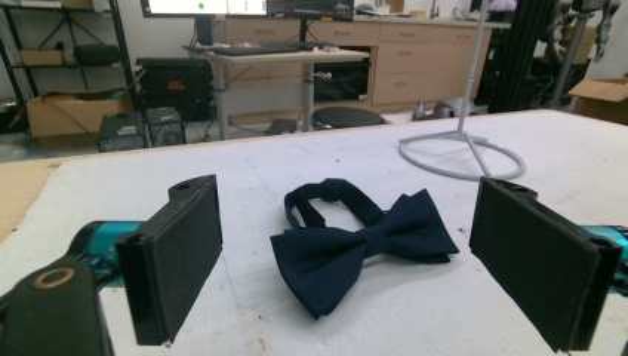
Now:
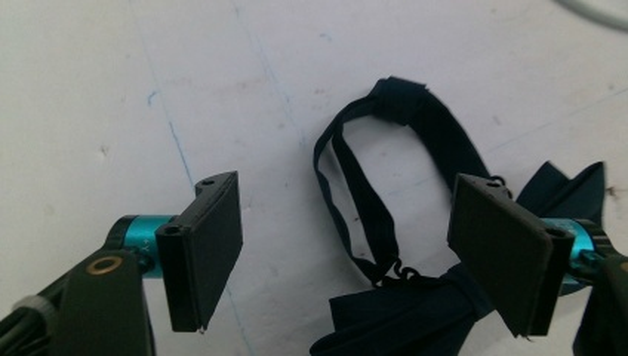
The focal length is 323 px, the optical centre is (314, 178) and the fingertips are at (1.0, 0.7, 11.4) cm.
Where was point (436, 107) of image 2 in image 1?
[352, 187]
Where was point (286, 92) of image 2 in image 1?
[274, 191]
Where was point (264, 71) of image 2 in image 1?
[262, 184]
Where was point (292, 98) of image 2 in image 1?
[277, 193]
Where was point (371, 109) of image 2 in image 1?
[318, 190]
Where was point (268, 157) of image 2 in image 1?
[260, 212]
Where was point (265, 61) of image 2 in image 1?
[264, 181]
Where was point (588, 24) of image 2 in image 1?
[441, 176]
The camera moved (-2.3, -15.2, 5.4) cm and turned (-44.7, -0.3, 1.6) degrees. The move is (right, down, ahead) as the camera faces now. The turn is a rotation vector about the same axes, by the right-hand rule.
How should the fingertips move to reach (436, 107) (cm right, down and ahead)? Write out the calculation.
In image 1: (352, 187)
Lens distortion: small
Without the rotation = (352, 187) rotated by (44.7, 0.3, -1.6) degrees = (364, -126)
Parallax in y = -126 - 107 = -233 px
Pixels from centre = -126 - 178 = -304 px
Depth = (focal length * move down - pixels from centre * move ahead) / parallax = (323 * (-15.2) - (-304) * 5.4) / (-233) = (-4909.6 - (-1641.6)) / (-233) = -3268 / (-233) = 14.0 cm
Right of the camera = (x - centre x) * depth / focal length = (436 - 314) * 14.0 / 323 = 5.3 cm
Down from the camera = (y - centre y) * depth / focal length = (107 - 178) * 14.0 / 323 = -3.1 cm
Offset = (right, down, depth) - fingertips = (5.3, -3.1, 14.0) - (1.0, 0.7, 11.4) = (4.3, -3.8, 2.6) cm
Between the fingers? no
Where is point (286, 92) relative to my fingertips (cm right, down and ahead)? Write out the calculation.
In image 1: (274, 191)
Lens distortion: small
Without the rotation = (274, 191) rotated by (44.7, 0.3, -1.6) degrees = (258, -115)
Parallax in y = -115 - 92 = -207 px
Pixels from centre = -115 - 178 = -293 px
Depth = (focal length * move down - pixels from centre * move ahead) / parallax = (323 * (-15.2) - (-293) * 5.4) / (-207) = (-4909.6 - (-1582.2)) / (-207) = -3327.4 / (-207) = 16.1 cm
Right of the camera = (x - centre x) * depth / focal length = (286 - 314) * 16.1 / 323 = -1.4 cm
Down from the camera = (y - centre y) * depth / focal length = (92 - 178) * 16.1 / 323 = -4.3 cm
Offset = (right, down, depth) - fingertips = (-1.4, -4.3, 16.1) - (1.0, 0.7, 11.4) = (-2.4, -5.0, 4.7) cm
Between the fingers? no
